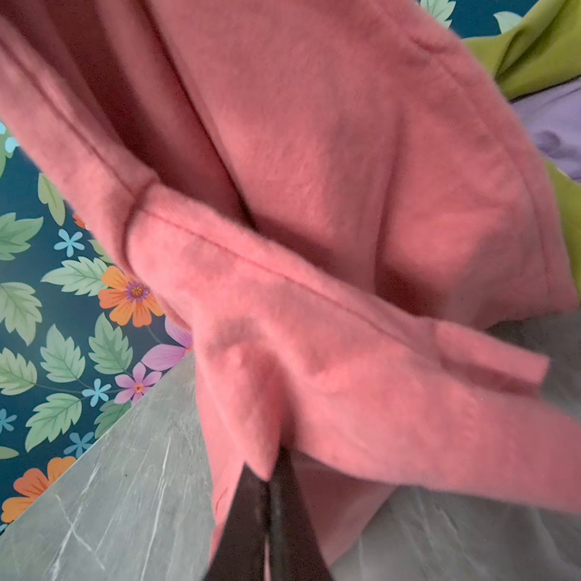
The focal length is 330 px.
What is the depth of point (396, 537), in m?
0.16
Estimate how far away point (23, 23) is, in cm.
6.7
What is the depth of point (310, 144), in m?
0.09
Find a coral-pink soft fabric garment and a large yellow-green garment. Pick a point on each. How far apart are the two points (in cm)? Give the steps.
Coral-pink soft fabric garment: pixel (287, 149), depth ≈ 8.9 cm
Large yellow-green garment: pixel (575, 37), depth ≈ 17.0 cm
Difference across the image ≈ 17.5 cm
Depth difference = 17.0 - 8.9 = 8.1 cm
Total distance = √(difference across the image² + depth difference²) = √(17.5² + 8.1²) = 19.3 cm
